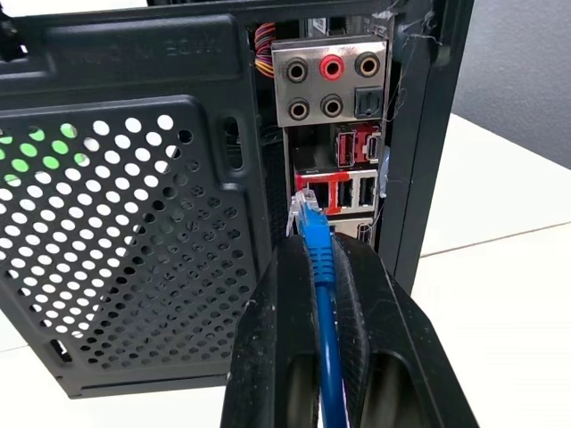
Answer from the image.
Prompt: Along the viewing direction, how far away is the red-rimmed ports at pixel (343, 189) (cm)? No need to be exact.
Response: 14cm.

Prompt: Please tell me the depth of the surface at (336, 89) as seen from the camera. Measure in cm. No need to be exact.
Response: 12cm.

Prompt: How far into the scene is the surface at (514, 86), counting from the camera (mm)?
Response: 586mm.

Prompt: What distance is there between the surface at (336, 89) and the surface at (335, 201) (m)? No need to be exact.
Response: 0.05m.

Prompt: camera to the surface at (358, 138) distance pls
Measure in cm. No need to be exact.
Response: 13cm.

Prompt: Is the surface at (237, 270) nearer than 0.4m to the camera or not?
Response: Yes.

